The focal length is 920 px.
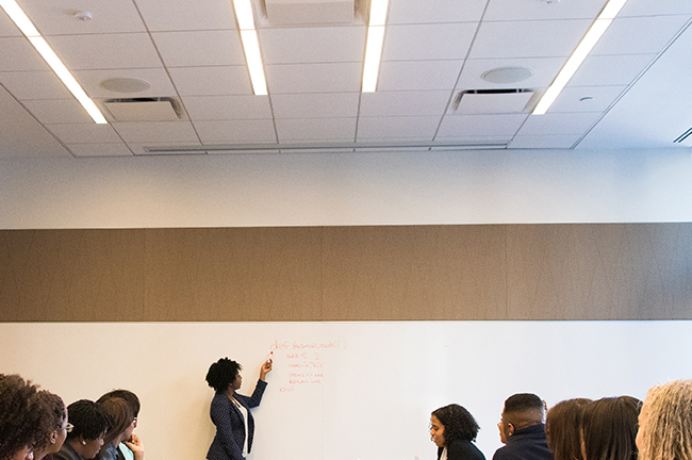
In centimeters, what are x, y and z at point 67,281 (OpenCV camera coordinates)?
(-239, 43, 763)

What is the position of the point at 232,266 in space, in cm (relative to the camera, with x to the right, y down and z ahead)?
(-96, 31, 771)

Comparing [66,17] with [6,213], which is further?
[6,213]

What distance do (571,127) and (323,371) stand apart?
2709 mm

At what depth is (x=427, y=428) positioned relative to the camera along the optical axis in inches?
298

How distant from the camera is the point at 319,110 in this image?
6.77 meters

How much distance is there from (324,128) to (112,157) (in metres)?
1.93

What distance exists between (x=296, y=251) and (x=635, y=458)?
4899 millimetres

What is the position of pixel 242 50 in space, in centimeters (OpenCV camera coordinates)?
(-63, -107, 559)

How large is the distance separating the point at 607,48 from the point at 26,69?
356cm

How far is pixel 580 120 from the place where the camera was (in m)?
7.25

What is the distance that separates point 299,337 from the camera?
7646 millimetres

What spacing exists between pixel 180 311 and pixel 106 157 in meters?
1.49

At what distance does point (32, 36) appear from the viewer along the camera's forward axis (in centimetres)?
522

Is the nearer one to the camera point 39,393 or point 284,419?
point 39,393

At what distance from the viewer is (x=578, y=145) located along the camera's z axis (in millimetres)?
7936

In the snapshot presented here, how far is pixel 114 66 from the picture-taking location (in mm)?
5727

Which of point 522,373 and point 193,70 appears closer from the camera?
point 193,70

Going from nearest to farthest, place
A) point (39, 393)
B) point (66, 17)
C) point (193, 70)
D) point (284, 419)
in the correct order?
point (39, 393) → point (66, 17) → point (193, 70) → point (284, 419)

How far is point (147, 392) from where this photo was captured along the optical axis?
7.50 metres

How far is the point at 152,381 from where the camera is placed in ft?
24.7

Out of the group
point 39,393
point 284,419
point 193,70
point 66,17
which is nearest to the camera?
point 39,393

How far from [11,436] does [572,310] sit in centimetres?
558
